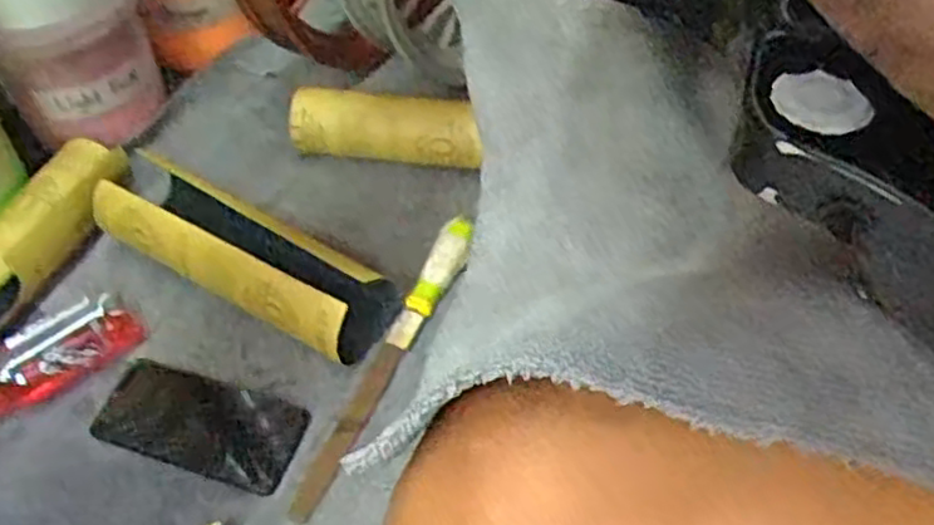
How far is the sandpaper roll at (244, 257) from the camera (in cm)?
76.0
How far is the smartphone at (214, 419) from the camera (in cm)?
70.5
